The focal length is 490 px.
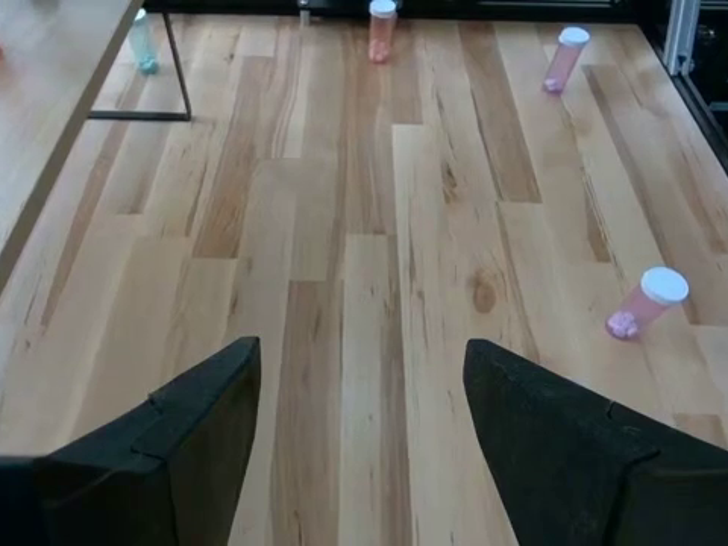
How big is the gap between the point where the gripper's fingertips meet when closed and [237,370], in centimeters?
3.6

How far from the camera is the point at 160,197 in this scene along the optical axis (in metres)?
0.427

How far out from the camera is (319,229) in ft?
1.368

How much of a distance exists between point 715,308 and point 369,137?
32.5cm

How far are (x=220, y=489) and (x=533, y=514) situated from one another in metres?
0.051

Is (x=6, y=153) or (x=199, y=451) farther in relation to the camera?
(x=6, y=153)

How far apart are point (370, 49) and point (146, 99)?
252mm

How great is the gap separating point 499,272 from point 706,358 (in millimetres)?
157

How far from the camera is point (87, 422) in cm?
31.2

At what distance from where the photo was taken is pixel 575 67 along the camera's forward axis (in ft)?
1.883

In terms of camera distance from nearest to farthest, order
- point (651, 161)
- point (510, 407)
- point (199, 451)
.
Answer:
point (199, 451) < point (510, 407) < point (651, 161)

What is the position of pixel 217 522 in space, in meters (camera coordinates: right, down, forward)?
(-0.023, 0.039, 0.074)

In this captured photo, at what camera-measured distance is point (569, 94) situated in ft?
1.785

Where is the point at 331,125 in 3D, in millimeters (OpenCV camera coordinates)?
(-34, -149, 495)

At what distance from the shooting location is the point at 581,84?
55.6 centimetres

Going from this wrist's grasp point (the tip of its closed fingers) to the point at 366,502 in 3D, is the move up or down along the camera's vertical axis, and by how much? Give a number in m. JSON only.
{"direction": "down", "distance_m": 0.121}

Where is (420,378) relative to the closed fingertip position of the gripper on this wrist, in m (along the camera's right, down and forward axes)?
(0.037, 0.054, 0.238)

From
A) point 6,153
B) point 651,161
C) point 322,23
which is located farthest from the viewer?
point 322,23

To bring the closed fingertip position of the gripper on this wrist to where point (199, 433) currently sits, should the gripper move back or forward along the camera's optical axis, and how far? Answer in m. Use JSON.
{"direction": "back", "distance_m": 0.046}

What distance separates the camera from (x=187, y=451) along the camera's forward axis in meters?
0.060

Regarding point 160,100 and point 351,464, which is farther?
point 160,100

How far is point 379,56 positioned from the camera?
553 millimetres

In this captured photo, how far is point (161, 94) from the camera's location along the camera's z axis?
507mm

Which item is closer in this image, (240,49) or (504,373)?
(504,373)

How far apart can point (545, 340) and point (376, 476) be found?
161mm

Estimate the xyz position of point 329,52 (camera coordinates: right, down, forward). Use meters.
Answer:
(-0.041, -0.255, 0.566)

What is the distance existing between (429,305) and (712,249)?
251 mm
